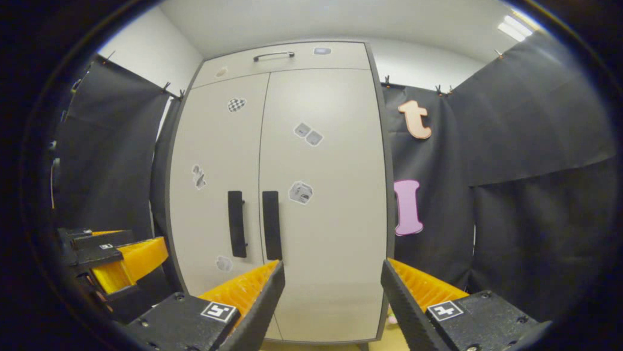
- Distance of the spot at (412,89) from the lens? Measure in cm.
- Maybe 100.2 cm.
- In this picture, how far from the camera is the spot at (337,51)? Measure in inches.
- 16.7 in from the camera.
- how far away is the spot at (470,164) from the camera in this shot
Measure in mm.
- I'd estimate 818 mm.
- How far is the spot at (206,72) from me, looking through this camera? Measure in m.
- I'd say 0.445 m.
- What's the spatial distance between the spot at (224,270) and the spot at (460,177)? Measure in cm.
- Roughly 119.0 cm in a straight line.
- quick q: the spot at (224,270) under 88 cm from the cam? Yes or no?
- yes
